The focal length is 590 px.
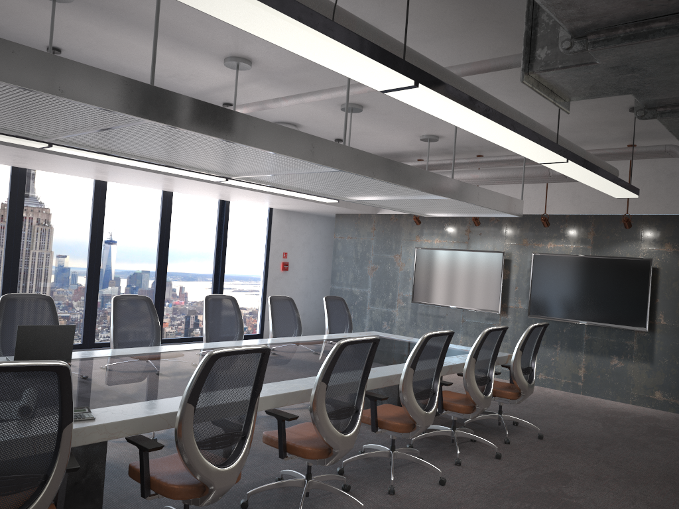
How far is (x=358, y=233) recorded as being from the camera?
36.1 ft

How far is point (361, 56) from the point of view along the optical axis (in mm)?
2434

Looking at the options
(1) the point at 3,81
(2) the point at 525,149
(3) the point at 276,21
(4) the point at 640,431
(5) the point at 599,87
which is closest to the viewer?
(3) the point at 276,21

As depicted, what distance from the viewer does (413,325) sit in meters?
10.1

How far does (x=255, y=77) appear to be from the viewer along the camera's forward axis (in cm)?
575

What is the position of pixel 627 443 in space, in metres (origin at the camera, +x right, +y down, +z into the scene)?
(2.90, 1.90, 5.93)

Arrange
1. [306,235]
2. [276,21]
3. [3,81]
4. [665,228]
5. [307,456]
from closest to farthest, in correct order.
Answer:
[276,21], [3,81], [307,456], [665,228], [306,235]

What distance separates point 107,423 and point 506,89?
4518mm

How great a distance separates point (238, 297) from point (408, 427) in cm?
691

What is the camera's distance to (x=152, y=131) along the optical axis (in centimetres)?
357

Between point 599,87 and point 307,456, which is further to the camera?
point 307,456

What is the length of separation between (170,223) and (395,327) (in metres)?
4.23

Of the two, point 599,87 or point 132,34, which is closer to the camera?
point 599,87

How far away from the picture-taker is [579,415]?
6955 millimetres

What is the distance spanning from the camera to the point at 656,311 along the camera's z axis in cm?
769

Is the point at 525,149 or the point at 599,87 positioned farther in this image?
the point at 525,149

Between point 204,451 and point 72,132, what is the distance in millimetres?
2199

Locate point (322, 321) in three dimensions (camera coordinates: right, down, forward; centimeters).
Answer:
(-36, 142, 1256)

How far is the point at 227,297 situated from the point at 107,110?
3.56 m

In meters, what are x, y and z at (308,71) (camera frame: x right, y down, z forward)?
(-0.29, -1.70, 5.47)

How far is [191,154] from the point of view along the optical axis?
14.1ft

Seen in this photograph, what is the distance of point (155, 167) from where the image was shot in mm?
6113

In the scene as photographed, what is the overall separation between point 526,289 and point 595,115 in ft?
10.8
